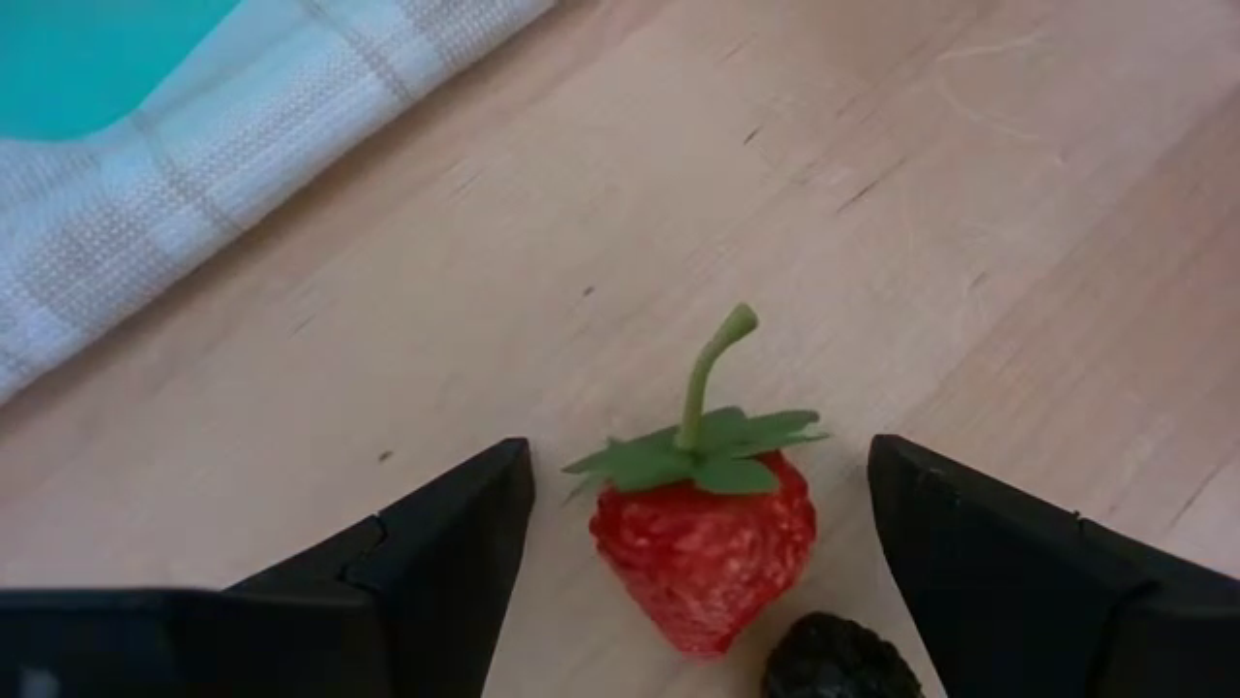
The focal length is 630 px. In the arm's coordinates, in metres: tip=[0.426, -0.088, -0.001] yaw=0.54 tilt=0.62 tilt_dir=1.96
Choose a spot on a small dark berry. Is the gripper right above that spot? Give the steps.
Small dark berry: pixel (843, 666)
Going straight down, the gripper lands at: (683, 465)
Gap right in the picture: about 0.021 m
Gap up in the picture: about -0.030 m
Picture right, in the arm's axes = (cos(yaw), sin(yaw)) = (cos(0.54), sin(0.54)) = (0.858, 0.514)
Picture up, in the arm's axes = (-sin(yaw), cos(yaw)) = (-0.514, 0.858)
Move = gap right * picture right + gap up * picture up = 0.021 * (0.858, 0.514) + (-0.030) * (-0.514, 0.858) = (0.033, -0.015) m
New position = tip + move = (0.426, -0.088) + (0.033, -0.015) = (0.459, -0.103) m
Length of the move = sqrt(0.033^2 + (-0.015)^2) = 0.036 m
Lined up (within 0.02 m)? 0.036 >= 0.02, so no
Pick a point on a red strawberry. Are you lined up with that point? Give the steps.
Red strawberry: pixel (702, 553)
Going straight down, the gripper lands at: (683, 465)
Gap right in the picture: about -0.002 m
Gap up in the picture: about -0.014 m
Picture right, in the arm's axes = (cos(yaw), sin(yaw)) = (cos(0.54), sin(0.54)) = (0.858, 0.514)
Picture up, in the arm's axes = (-sin(yaw), cos(yaw)) = (-0.514, 0.858)
Move = gap right * picture right + gap up * picture up = -0.002 * (0.858, 0.514) + (-0.014) * (-0.514, 0.858) = (0.005, -0.013) m
New position = tip + move = (0.426, -0.088) + (0.005, -0.013) = (0.431, -0.101) m
Length of the move = sqrt(0.005^2 + (-0.013)^2) = 0.014 m
Lined up (within 0.02 m)? 0.014 < 0.02, so yes
